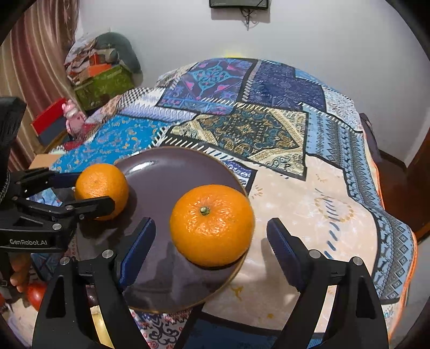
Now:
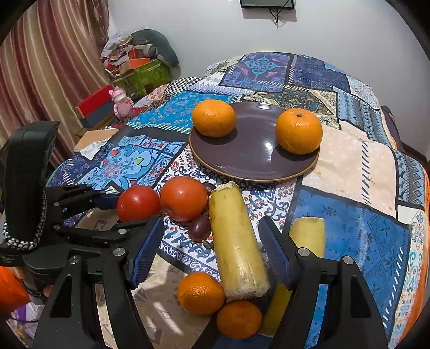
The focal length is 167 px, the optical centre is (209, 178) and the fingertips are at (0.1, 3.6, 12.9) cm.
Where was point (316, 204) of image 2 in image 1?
[218, 337]
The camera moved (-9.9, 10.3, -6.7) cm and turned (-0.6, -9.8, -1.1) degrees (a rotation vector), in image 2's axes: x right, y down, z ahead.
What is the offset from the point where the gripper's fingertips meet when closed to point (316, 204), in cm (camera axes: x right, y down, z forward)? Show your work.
Same point in image 1: (218, 337)
Lens distortion: too large to triangulate
Depth ≈ 15.7 cm
Right of the camera ≈ 11.9 cm
Down from the camera ≈ 2.9 cm
From the fingertips = (right, down, depth) - fingertips = (11.9, 2.9, 15.7) - (0.1, 3.6, 12.9) = (11.8, -0.7, 2.8) cm
If I closed now, would that point be between the fingertips? no
